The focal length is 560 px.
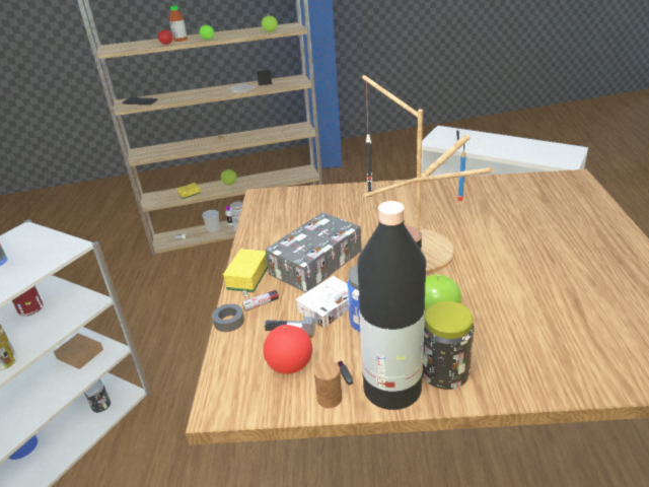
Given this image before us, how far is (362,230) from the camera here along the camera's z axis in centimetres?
121.0

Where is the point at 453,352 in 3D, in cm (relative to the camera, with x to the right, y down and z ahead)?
(18.1, 15.3, 77.6)

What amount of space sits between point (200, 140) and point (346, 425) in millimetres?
2140

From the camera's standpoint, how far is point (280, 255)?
41.12 inches

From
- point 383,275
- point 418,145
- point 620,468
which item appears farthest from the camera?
point 620,468

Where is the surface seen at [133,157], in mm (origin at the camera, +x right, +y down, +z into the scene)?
(-867, -389, 2579)

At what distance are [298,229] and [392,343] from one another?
43.9 cm

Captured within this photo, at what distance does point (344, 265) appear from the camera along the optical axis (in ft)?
3.637

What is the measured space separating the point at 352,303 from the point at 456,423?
24.6 centimetres

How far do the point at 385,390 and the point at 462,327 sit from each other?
139 mm

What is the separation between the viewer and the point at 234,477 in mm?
1720

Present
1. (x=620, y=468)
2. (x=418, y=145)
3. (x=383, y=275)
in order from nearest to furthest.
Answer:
(x=383, y=275) → (x=418, y=145) → (x=620, y=468)

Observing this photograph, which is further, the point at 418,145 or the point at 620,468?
the point at 620,468

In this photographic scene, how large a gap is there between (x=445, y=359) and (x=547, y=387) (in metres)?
0.167

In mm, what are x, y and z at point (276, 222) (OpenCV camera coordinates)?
(-108, -47, 1265)

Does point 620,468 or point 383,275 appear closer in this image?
point 383,275

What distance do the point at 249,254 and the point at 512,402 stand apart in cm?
55.5

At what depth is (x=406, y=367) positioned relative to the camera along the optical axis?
2.488 feet

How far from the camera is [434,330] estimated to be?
0.770m

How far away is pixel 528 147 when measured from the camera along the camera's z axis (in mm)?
1812

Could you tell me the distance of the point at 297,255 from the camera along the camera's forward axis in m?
1.040

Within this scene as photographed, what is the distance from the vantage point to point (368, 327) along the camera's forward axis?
735mm

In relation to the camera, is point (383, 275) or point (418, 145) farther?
point (418, 145)
